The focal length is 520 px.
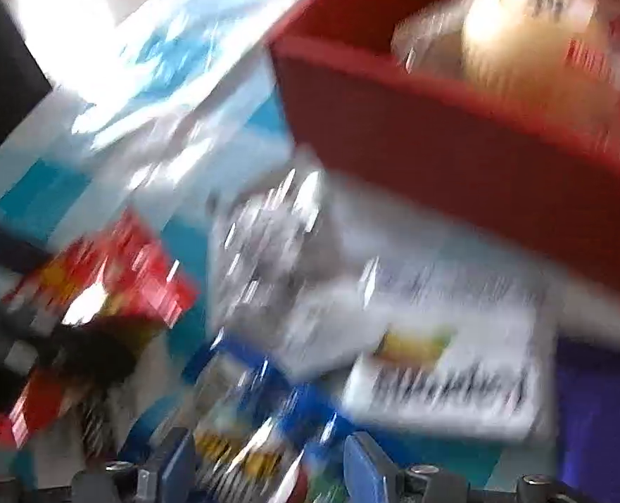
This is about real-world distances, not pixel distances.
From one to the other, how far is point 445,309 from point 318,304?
0.045 meters

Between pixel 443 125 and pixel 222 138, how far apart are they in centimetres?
12.2

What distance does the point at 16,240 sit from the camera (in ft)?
0.636

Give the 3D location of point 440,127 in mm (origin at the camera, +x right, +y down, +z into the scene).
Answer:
(43, -42, 167)

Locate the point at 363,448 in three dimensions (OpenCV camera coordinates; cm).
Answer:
(1.3, 4.4, 11.3)

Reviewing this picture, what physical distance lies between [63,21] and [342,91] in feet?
3.010

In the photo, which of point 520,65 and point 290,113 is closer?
point 520,65

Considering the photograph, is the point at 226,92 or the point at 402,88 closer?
the point at 402,88

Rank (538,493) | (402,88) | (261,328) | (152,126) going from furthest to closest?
(152,126)
(261,328)
(402,88)
(538,493)

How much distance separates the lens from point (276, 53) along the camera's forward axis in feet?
0.586

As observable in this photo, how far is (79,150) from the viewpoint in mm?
267

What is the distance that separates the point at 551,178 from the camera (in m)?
0.156

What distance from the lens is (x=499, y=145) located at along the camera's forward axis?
15.9cm

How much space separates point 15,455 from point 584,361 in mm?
229

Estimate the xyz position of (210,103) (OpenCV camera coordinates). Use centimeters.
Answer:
(-5.1, -7.9, 26.6)

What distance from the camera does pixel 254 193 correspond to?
215 millimetres

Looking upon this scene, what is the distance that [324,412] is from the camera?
0.537 feet

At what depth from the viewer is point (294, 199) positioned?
207mm

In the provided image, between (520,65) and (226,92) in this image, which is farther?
(226,92)

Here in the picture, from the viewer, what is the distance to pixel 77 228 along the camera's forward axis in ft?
0.784

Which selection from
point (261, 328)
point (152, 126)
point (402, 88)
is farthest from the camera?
point (152, 126)

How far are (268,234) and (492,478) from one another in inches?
4.76

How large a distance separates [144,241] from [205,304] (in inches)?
1.37
